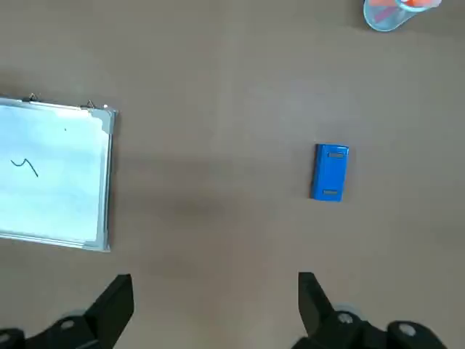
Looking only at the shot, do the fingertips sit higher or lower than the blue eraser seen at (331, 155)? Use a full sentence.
In the shot, the fingertips appear lower than the blue eraser seen at (331, 155).
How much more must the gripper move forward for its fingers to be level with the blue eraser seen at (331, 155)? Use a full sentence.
Along the gripper's pointing direction, the blue eraser seen at (331, 155) lies ahead of the fingertips by 38.2 centimeters.
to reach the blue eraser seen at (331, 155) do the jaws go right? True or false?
true
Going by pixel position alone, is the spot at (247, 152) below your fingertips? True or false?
False.
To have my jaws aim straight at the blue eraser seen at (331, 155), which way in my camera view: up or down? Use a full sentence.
To point straight at the blue eraser seen at (331, 155), the robot's hand shifts in its camera picture up.
